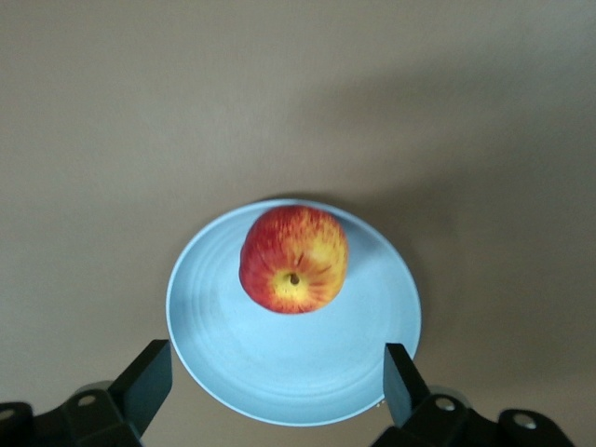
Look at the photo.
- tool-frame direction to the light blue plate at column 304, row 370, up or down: down
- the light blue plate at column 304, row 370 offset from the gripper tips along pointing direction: 14 centimetres
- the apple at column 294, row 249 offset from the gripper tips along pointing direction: 5 centimetres
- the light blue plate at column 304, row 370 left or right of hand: right
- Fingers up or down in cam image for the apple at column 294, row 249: up
